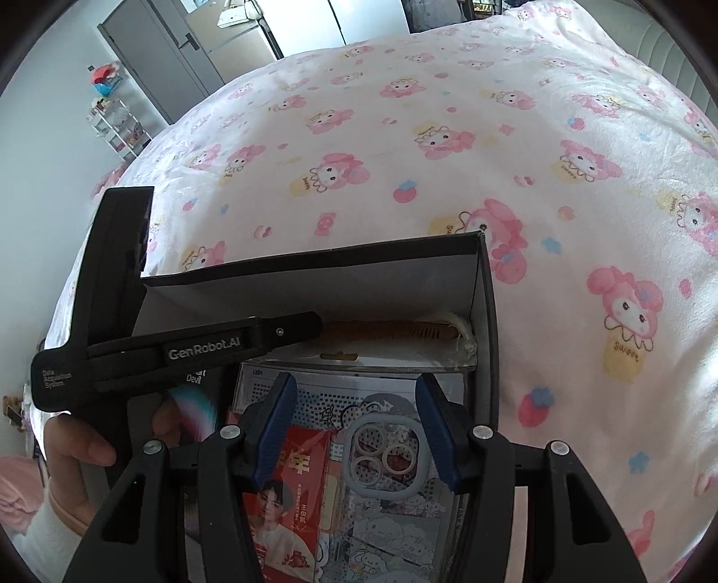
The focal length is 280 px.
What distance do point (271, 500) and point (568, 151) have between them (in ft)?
1.506

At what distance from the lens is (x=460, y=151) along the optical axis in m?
0.283

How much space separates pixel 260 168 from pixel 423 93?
31.0 centimetres

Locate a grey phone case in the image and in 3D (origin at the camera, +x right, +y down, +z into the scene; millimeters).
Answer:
(386, 453), at (17, 82, 139)

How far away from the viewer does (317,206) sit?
300 millimetres

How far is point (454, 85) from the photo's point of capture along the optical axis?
0.362 meters

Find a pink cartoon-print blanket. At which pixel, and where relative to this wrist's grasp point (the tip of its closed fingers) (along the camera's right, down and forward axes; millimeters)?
(448,157), offset (111, -216, 154)

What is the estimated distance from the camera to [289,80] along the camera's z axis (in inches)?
21.70

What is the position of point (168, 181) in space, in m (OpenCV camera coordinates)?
(-0.424, -0.285, 0.477)

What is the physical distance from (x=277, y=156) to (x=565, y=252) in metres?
0.402

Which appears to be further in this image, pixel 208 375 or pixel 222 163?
pixel 222 163

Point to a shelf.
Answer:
(116, 121)

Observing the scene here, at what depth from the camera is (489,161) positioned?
10.34 inches

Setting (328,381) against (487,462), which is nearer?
(487,462)

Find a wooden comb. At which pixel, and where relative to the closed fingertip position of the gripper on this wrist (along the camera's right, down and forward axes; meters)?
(386, 332), offset (0.021, -0.018, 0.067)

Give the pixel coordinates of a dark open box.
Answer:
[314, 264]

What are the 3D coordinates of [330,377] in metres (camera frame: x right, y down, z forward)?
(-0.016, 0.048, 0.183)

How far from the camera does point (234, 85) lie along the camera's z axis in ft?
2.214

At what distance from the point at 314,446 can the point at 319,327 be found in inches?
3.16

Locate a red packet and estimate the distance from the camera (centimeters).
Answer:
(287,493), 15.0 centimeters

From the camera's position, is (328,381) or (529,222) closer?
(328,381)

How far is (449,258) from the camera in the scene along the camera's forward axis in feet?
0.439

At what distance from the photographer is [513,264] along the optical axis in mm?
198
